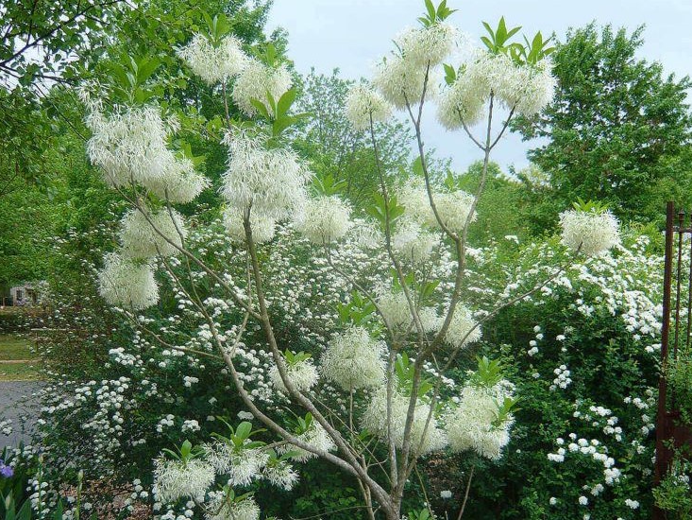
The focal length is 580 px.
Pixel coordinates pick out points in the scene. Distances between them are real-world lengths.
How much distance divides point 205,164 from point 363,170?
5.67 meters

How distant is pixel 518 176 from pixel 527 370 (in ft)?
51.2

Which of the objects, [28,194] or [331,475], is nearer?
[331,475]

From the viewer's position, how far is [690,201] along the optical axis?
16039mm

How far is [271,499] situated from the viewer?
3836 millimetres

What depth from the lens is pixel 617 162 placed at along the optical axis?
1508 centimetres

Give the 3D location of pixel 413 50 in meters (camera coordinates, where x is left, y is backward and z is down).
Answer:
(-0.26, -2.21, -0.80)

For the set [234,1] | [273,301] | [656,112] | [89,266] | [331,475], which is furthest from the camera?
[656,112]

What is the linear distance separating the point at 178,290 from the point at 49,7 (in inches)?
91.8

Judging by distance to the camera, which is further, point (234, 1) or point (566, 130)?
point (566, 130)

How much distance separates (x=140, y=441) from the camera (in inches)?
158

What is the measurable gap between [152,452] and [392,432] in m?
2.21

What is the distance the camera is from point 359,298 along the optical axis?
2.71 metres

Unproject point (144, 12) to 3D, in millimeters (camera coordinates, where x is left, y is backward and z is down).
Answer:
(1615, -4639, -1982)

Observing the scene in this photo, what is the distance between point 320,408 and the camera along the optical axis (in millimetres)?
4071

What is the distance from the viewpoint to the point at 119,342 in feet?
14.9

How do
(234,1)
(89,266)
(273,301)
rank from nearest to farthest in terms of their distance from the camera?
(273,301) → (89,266) → (234,1)

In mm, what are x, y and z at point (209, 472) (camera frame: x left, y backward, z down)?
(557, -2348, 862)

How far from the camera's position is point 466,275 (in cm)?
536

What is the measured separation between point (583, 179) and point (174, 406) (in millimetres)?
14612

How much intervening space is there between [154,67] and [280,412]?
2410mm

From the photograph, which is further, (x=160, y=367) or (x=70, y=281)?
(x=70, y=281)

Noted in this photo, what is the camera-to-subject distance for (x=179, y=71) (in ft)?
18.5
